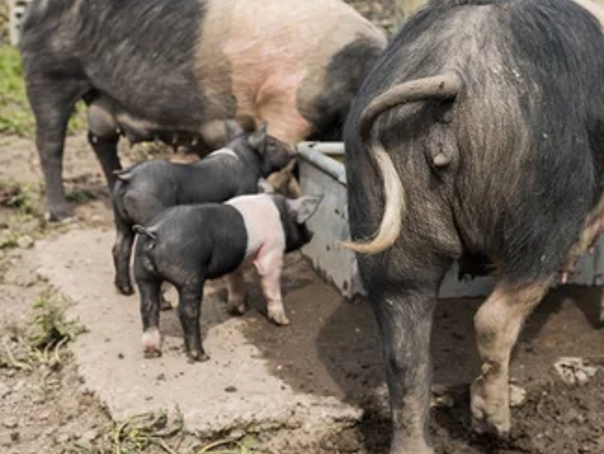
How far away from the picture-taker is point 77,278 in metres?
4.22

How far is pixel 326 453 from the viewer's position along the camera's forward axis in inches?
109

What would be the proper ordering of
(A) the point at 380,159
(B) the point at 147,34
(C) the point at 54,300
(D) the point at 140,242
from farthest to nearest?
1. (B) the point at 147,34
2. (C) the point at 54,300
3. (D) the point at 140,242
4. (A) the point at 380,159

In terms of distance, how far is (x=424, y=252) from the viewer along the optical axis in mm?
2297

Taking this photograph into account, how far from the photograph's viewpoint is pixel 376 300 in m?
2.41

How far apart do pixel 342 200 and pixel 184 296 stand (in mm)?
883

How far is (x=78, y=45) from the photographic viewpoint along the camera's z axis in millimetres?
5046

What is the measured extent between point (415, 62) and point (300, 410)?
119cm

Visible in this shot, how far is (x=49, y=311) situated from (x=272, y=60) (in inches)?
66.2

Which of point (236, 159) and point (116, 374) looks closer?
point (116, 374)

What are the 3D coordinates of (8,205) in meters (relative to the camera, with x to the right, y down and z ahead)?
(-1.82, -0.13, 5.51)

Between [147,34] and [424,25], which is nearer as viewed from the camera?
[424,25]

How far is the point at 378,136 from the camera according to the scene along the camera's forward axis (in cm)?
226

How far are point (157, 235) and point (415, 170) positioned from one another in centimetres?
126

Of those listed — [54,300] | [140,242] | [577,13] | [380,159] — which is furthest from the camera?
[54,300]

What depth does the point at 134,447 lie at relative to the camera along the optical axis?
273 centimetres

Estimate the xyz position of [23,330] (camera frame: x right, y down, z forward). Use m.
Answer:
(-1.15, 0.43, 3.69)

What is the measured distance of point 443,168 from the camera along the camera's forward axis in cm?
223

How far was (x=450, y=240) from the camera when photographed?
2.30 metres

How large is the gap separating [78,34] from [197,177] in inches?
61.5

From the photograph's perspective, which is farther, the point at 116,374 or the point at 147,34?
the point at 147,34

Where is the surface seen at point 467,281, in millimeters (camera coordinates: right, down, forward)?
(680, 225, 3711)

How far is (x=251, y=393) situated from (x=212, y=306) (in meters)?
1.00
